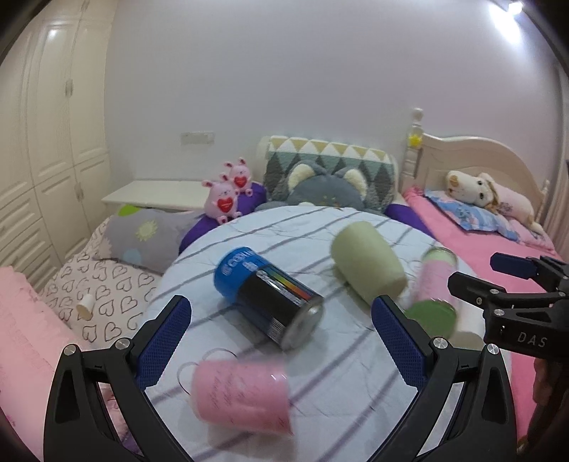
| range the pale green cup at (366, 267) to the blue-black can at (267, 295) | 12.9 centimetres |
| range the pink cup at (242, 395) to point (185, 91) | 146.4 centimetres |
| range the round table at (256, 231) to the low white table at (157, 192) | 111.1 centimetres |
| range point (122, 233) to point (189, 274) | 88.4 centimetres |
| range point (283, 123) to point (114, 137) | 134.7 centimetres |
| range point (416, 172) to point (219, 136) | 118.7 centimetres |
